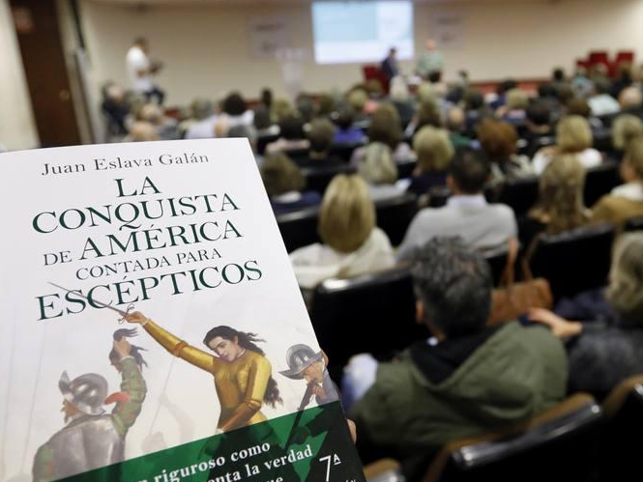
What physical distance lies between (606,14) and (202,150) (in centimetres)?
1544

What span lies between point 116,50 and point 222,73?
2.20m

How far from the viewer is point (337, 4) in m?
11.2

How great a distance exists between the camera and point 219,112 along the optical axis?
603 centimetres

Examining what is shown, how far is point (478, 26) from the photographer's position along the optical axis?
1232 centimetres

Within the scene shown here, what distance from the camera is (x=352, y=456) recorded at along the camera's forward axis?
0.49 m

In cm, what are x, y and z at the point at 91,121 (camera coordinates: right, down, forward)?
(-366, -199, 848)

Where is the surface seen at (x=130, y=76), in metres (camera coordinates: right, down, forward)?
(-3.67, -3.28, 10.12)

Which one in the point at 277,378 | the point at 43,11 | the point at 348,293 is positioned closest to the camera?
the point at 277,378

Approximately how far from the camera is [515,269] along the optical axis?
2.24 meters

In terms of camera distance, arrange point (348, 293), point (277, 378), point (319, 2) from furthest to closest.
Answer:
point (319, 2) → point (348, 293) → point (277, 378)

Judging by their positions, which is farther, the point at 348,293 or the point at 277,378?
the point at 348,293

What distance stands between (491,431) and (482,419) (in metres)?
0.03

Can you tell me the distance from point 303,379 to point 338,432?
0.21 feet

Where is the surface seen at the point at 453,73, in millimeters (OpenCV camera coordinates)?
(3669, -4546, 12728)

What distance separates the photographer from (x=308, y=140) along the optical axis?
404 cm

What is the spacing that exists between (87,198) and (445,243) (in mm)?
926

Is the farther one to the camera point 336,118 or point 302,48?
point 302,48

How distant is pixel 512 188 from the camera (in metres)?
2.89

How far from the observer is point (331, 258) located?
201 centimetres

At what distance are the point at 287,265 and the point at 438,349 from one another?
0.71 m

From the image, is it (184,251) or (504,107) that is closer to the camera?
(184,251)

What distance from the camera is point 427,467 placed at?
3.87ft
